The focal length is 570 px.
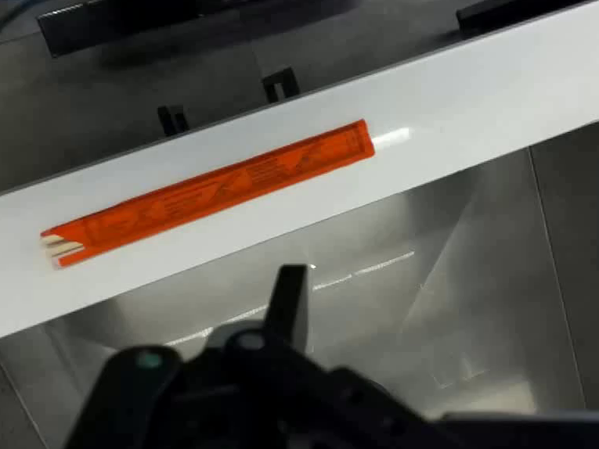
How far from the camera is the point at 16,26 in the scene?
1141 millimetres

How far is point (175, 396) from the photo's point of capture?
10.6 centimetres

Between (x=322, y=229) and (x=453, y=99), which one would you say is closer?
(x=453, y=99)

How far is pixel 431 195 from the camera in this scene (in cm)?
59.5

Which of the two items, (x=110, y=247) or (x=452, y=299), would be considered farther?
(x=452, y=299)

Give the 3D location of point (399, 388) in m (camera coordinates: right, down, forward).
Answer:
(0.114, 0.187, 0.643)

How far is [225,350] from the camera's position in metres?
0.115

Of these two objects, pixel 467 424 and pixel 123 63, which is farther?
pixel 123 63

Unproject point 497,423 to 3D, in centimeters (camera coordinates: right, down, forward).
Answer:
(3.3, 3.3, 9.2)

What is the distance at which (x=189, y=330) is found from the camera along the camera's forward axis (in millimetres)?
595

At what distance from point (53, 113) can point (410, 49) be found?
0.751m

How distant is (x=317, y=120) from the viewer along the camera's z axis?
38.9 centimetres

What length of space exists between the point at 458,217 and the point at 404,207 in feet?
0.204

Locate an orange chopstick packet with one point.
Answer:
(212,195)

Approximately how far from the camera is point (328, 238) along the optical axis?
1.951ft

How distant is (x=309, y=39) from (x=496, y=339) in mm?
805

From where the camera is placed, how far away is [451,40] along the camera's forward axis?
126.6cm

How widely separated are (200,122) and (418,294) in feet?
2.462
